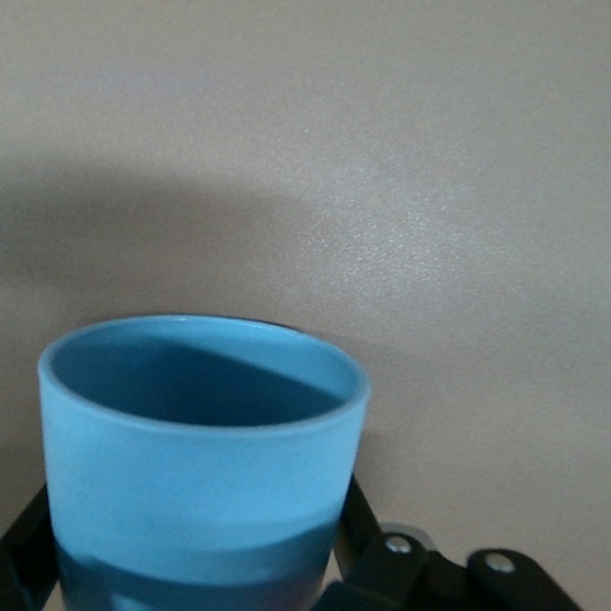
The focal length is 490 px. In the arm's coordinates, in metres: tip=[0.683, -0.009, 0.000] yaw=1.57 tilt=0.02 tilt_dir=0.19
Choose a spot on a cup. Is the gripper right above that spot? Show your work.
Cup: pixel (203, 433)
Spot straight below the gripper: (203, 486)
Error right in the picture ≈ 0.004 m
Error up in the picture ≈ 0.045 m
Picture right, in the arm's axes = (cos(yaw), sin(yaw)) = (cos(1.57), sin(1.57)) = (0.001, 1.000)
Picture up, in the arm's axes = (-sin(yaw), cos(yaw)) = (-1.000, 0.001)
Move = error right × picture right + error up × picture up = 0.004 × (0.001, 1.000) + 0.045 × (-1.000, 0.001) = (-0.045, 0.004) m
Target = tip + move = (0.683, -0.009) + (-0.045, 0.004) = (0.638, -0.005) m
Distance to move = √((-0.045)² + 0.004²) = 0.045 m
Lined up (within 0.02 m)? 0.045 ≥ 0.02, so no
